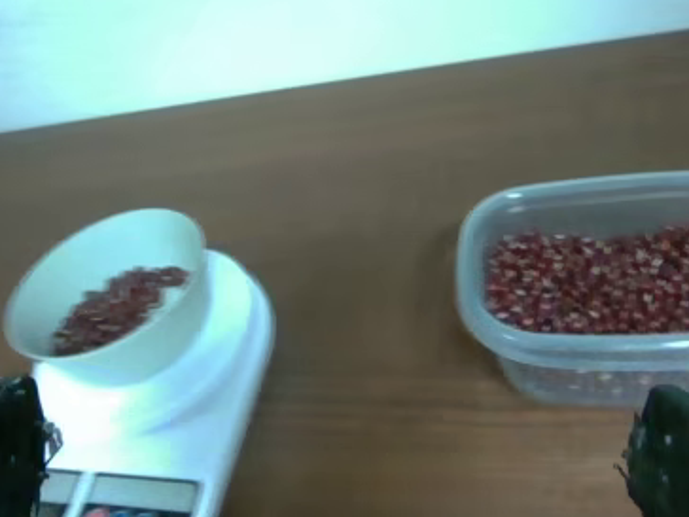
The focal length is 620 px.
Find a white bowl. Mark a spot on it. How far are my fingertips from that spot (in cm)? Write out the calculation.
Where the fingertips would meet: pixel (345, 412), depth ≈ 9.5 cm
White bowl: pixel (152, 237), depth ≈ 40.6 cm
Ahead = object depth - fingertip depth = 40.6 - 9.5 = 31.1 cm
Right of the fingertips ≈ -12.8 cm
Down from the fingertips ≈ -0.1 cm
Straight-line distance = √(ahead² + right² + down²) = √(31.1² + (-12.8)² + (-0.1)²) = 33.6 cm
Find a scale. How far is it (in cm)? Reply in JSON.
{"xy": [152, 432], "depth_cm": 34.1}
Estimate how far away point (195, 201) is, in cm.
55.8
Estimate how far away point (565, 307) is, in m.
0.310
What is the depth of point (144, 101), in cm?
73.8
